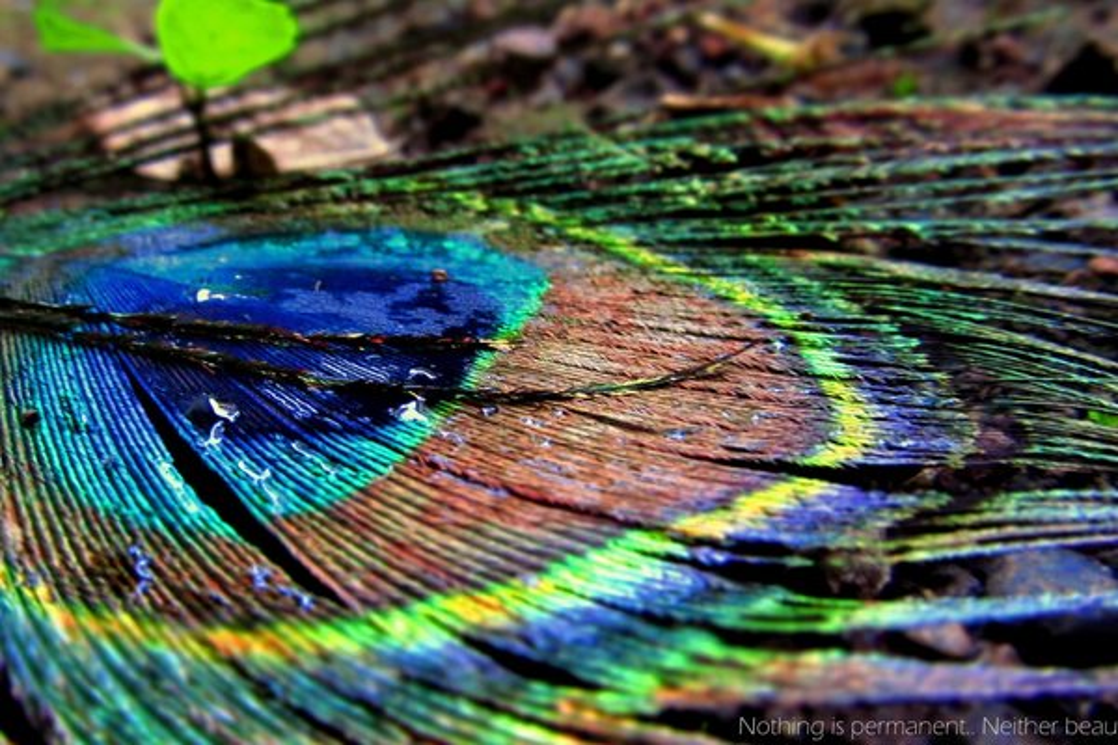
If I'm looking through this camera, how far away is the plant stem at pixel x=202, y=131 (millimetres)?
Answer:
92 mm
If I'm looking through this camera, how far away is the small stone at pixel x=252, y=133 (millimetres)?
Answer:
98 mm
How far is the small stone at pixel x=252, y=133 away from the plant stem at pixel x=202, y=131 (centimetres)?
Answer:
0.6 cm
